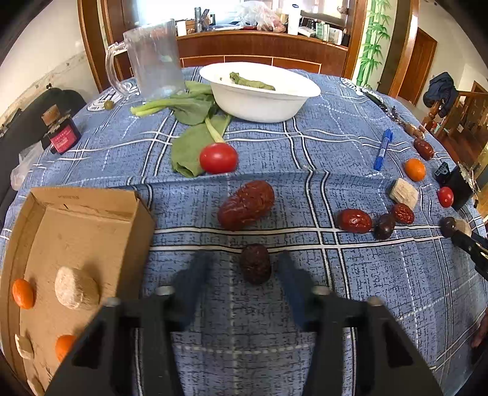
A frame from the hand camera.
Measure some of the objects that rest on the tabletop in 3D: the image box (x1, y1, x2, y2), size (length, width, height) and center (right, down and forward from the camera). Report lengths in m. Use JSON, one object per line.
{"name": "dried red date", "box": [338, 209, 372, 233], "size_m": [0.030, 0.014, 0.016], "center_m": [0.088, 0.020, 0.132]}
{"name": "dried red date", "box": [217, 180, 275, 231], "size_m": [0.043, 0.024, 0.021], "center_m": [0.002, 0.009, 0.135]}

